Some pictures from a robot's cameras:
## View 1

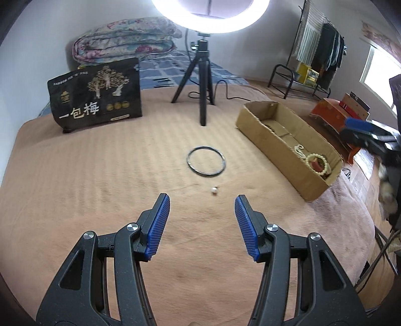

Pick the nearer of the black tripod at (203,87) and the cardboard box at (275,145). The cardboard box.
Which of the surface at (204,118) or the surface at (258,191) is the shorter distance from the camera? The surface at (258,191).
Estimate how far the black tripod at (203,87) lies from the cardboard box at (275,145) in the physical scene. 206 mm.
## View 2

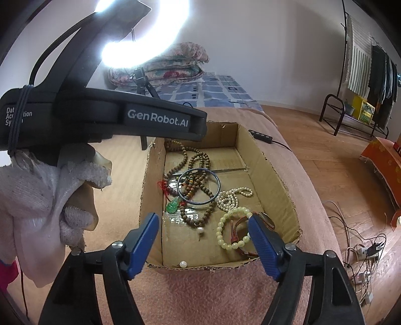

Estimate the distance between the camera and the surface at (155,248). 164 mm.
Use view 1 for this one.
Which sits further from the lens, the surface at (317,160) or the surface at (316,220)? The surface at (317,160).
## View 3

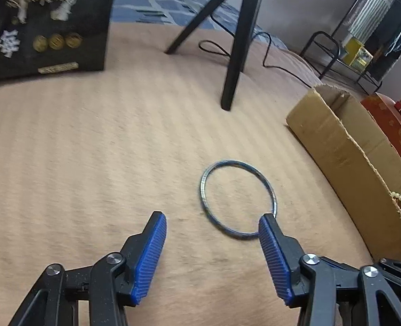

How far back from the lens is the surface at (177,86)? 237 mm.
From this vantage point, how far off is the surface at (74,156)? 145 mm.
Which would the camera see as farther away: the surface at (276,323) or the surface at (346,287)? The surface at (276,323).
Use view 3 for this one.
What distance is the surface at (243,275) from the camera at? 135 mm.
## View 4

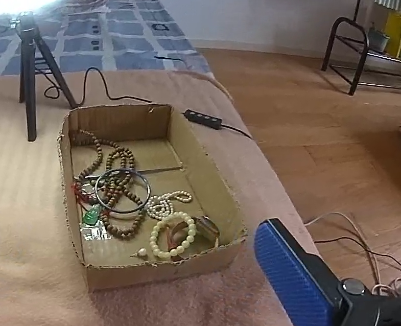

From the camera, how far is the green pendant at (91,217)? 354 mm.
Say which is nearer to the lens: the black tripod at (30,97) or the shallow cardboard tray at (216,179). The shallow cardboard tray.
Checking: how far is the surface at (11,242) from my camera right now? 304 mm.
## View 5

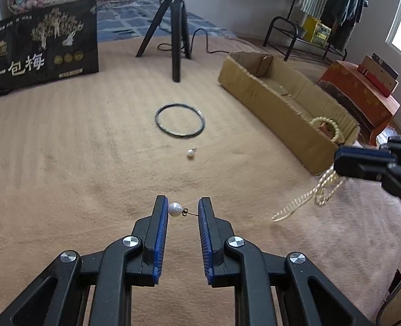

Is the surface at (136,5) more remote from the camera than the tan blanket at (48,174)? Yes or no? Yes.
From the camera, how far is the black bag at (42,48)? 230 mm.
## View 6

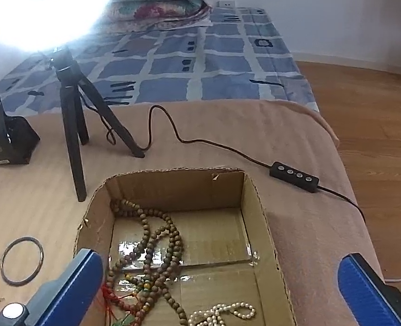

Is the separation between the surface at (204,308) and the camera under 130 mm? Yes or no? No.
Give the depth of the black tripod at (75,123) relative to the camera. 353 mm.
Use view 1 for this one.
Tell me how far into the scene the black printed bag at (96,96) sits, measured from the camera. 269 mm.
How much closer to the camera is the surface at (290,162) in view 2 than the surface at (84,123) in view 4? 115 mm.
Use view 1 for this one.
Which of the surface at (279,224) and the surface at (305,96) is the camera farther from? The surface at (305,96).
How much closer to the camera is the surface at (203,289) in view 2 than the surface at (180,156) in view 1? 135 mm.
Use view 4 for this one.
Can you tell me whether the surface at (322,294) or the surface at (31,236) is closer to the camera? The surface at (322,294).
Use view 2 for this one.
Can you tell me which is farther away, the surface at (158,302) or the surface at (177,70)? The surface at (177,70).
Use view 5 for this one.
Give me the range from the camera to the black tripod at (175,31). 315 mm.
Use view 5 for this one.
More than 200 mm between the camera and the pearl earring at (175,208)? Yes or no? No.
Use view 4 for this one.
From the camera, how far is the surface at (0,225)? 316 mm.
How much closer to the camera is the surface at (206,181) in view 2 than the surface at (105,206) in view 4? 96 mm.
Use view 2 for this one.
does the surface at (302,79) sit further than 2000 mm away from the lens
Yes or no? No.
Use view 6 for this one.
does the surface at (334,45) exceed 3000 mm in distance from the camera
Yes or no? No.
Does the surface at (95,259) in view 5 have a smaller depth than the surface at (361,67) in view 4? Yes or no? Yes.
